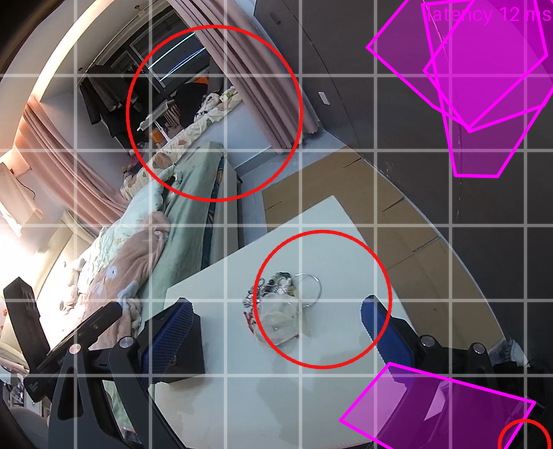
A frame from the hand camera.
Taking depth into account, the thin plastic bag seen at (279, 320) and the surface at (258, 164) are 173.9 cm apart.
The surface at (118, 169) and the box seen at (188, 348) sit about 255.5 cm from each other.
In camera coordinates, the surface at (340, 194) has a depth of 104.9 cm.
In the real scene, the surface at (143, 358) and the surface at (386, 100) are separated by 81.3 cm, point to point.
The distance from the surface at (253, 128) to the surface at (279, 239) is 153.9 cm.
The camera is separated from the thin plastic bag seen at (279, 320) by 25.7 cm.
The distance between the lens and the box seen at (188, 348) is 27.7 cm.
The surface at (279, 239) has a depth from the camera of 38.0 cm.
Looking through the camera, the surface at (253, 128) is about 160.8 cm away.
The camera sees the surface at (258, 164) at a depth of 182.0 cm.
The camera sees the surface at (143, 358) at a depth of 6.3 cm.
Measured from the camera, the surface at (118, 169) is 189.5 cm away.
